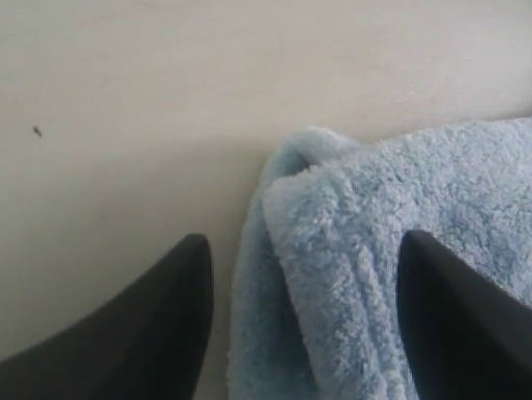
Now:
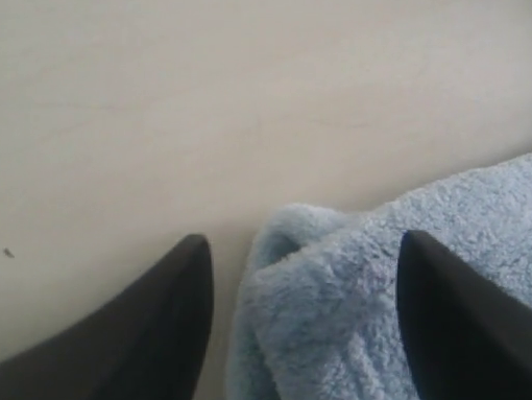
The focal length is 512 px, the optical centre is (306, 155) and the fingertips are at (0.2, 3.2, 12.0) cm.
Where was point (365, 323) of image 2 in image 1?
[374, 239]
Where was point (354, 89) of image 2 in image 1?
[369, 31]
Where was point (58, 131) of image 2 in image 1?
[94, 18]
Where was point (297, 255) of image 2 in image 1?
[319, 167]
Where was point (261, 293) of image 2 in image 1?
[283, 197]
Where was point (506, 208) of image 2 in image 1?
[503, 159]
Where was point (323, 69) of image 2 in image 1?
[343, 6]
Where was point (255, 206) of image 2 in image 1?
[270, 127]
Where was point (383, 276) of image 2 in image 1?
[394, 199]
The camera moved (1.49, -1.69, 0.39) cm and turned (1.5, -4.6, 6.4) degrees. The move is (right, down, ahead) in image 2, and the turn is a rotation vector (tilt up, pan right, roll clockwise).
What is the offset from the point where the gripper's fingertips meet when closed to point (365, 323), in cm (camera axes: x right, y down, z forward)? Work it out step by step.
Match in image 1: (374, 239)
Lens distortion: small
Without the rotation = (374, 239) rotated by (-1.5, 4.6, -6.4) degrees = (427, 244)
Shift in y = 244 − 323 = -79 px
Pixels from centre = 244 − 155 = 89 px
Depth = (focal length × move down − pixels from centre × move ahead) ÷ shift = (512 × (-1.69) − 89 × 0.39) ÷ (-79) = (-865.28 − 34.71) ÷ (-79) = -899.99 ÷ (-79) = 11.4 cm
Right of the camera = (x − centre x) × depth ÷ focal length = (365 − 306) × 11.4 ÷ 512 = 1.3 cm
Down from the camera = (y − centre y) × depth ÷ focal length = (323 − 155) × 11.4 ÷ 512 = 3.7 cm
Offset = (right, down, depth) − fingertips = (1.3, 3.7, 11.4) − (0.2, 3.2, 12.0) = (1.1, 0.5, -0.6) cm
Would closing now pinch that exact spot? yes
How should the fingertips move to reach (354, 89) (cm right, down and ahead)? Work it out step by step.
Match in image 1: (369, 31)
Lens distortion: small
Without the rotation = (369, 31) rotated by (-1.5, 4.6, -6.4) degrees = (397, 35)
Shift in y = 35 − 89 = -54 px
Pixels from centre = 35 − 155 = -120 px
Depth = (focal length × move down − pixels from centre × move ahead) ÷ shift = (512 × (-1.69) − (-120) × 0.39) ÷ (-54) = (-865.28 − (-46.8)) ÷ (-54) = -818.48 ÷ (-54) = 15.2 cm
Right of the camera = (x − centre x) × depth ÷ focal length = (354 − 306) × 15.2 ÷ 512 = 1.4 cm
Down from the camera = (y − centre y) × depth ÷ focal length = (89 − 155) × 15.2 ÷ 512 = -2.0 cm
Offset = (right, down, depth) − fingertips = (1.4, -2.0, 15.2) − (0.2, 3.2, 12.0) = (1.2, -5.2, 3.2) cm
Would closing now pinch that exact spot? no
